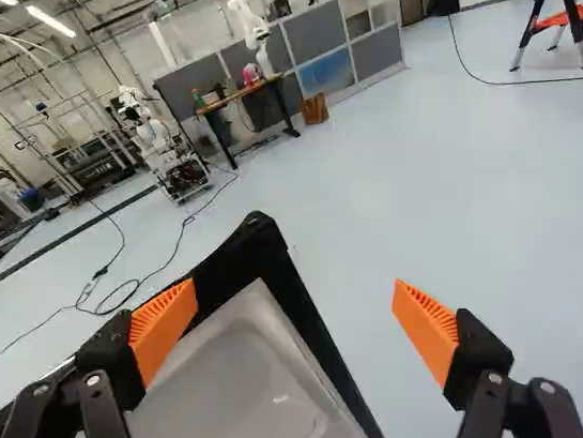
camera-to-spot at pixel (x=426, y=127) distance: 215 centimetres
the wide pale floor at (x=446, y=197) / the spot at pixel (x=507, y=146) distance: 62 centimetres
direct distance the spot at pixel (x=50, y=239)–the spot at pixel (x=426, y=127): 492 centimetres
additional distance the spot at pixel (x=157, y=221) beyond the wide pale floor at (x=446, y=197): 133 centimetres
